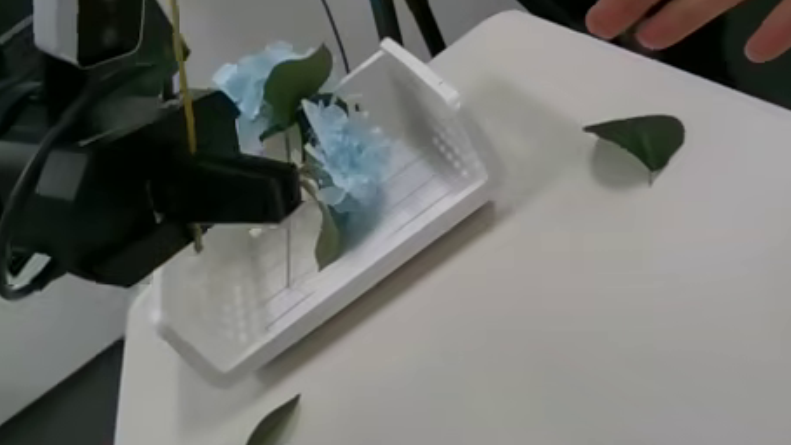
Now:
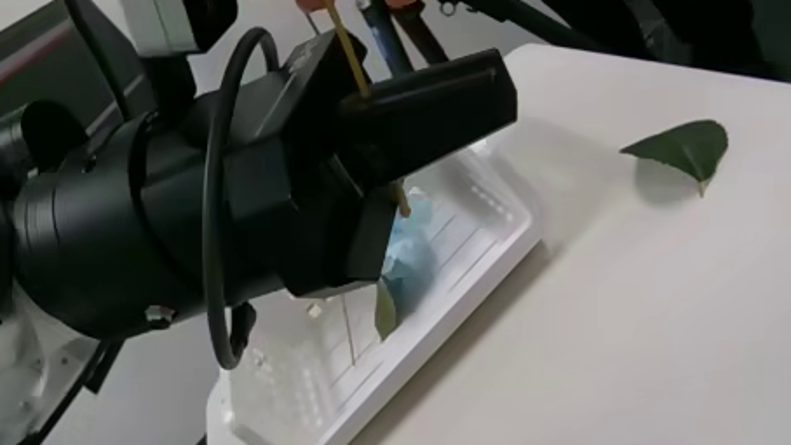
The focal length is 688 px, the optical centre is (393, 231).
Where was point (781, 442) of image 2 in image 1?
[676, 417]
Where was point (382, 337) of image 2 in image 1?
[320, 267]
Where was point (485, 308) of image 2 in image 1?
[425, 255]
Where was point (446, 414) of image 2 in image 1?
[371, 348]
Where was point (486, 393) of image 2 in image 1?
[413, 334]
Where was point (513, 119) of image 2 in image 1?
moved
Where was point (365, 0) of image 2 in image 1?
out of view
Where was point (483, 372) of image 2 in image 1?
[413, 315]
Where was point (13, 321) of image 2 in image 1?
out of view
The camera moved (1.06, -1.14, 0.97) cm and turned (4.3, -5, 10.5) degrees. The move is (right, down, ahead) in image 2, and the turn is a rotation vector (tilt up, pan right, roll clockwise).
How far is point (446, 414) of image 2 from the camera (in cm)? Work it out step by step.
Match in image 1: (371, 348)
Lens distortion: small
Without the rotation = (371, 348) rotated by (-4.3, 5, -10.5) degrees = (458, 399)
Shift in y = 399 − 414 = -15 px
Pixels from centre = 399 − 231 = 168 px
Depth = (focal length × move down − pixels from centre × move ahead) ÷ shift = (688 × (-1.14) − 168 × 0.97) ÷ (-15) = (-784.32 − 162.96) ÷ (-15) = -947.28 ÷ (-15) = 63.2 cm
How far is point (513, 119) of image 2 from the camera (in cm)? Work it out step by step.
Match in image 1: it moved, so can't triangulate
Estimated depth ≈ 23.7 cm
